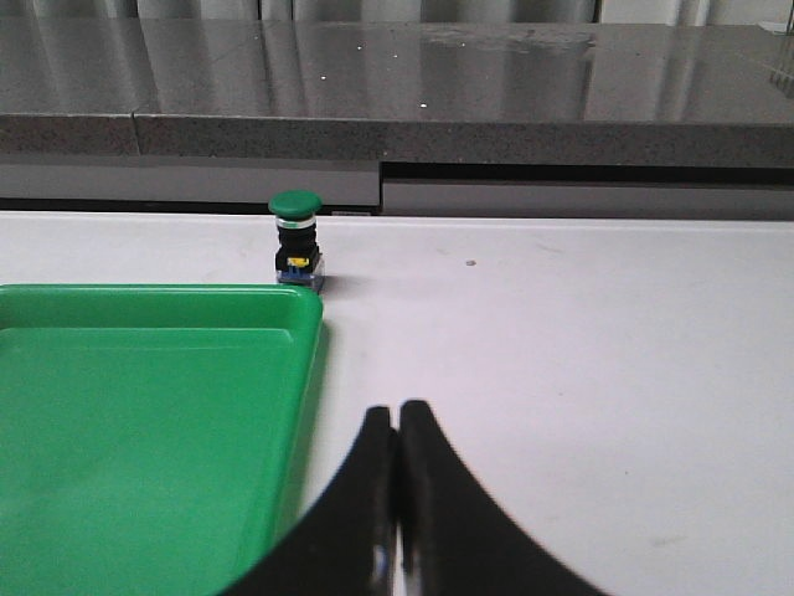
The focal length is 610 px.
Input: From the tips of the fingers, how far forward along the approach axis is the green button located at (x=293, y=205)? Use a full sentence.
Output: The axial distance from the jaws to the green button located at (x=293, y=205) is 332 millimeters.
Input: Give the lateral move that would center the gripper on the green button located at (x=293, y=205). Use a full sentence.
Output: The sideways correction needed to align the end effector with the green button located at (x=293, y=205) is 77 millimeters to the left.
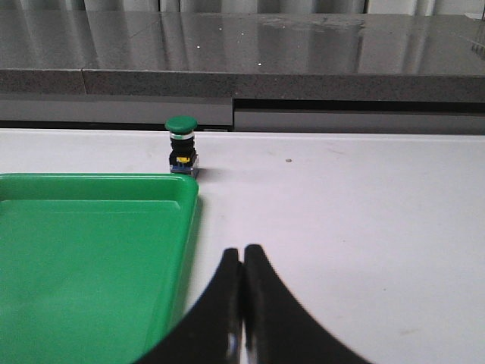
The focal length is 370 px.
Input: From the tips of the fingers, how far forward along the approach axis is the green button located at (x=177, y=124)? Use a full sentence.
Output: The axial distance from the jaws to the green button located at (x=177, y=124) is 333 millimeters.
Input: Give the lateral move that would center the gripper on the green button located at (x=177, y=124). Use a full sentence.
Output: The sideways correction needed to align the end effector with the green button located at (x=177, y=124) is 79 millimeters to the left.
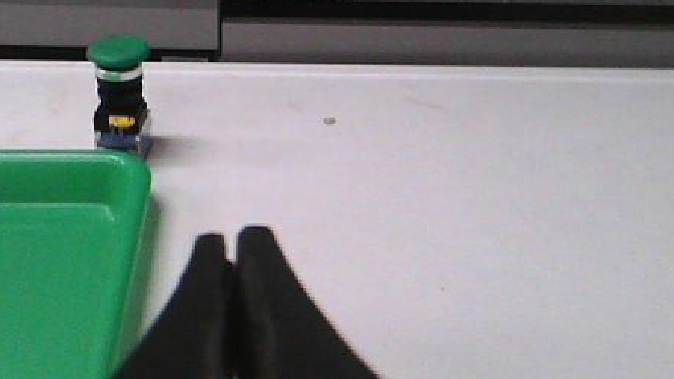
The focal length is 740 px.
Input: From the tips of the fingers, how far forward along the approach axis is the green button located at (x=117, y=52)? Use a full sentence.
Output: The axial distance from the jaws to the green button located at (x=117, y=52) is 327 millimeters.
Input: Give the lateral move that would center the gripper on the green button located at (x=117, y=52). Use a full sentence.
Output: The sideways correction needed to align the end effector with the green button located at (x=117, y=52) is 72 millimeters to the left.
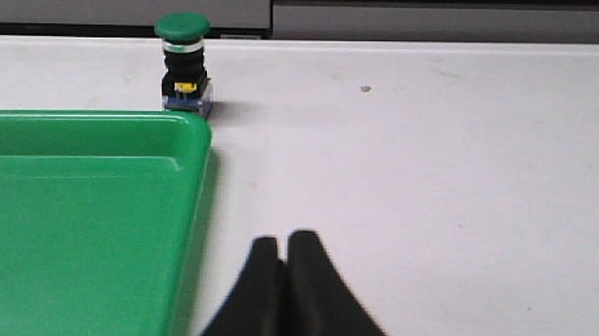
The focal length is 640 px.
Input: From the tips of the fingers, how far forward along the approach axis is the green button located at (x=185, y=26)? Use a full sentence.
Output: The axial distance from the jaws to the green button located at (x=185, y=26) is 334 millimeters.
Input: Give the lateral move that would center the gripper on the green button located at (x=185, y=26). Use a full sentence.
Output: The sideways correction needed to align the end effector with the green button located at (x=185, y=26) is 71 millimeters to the left.
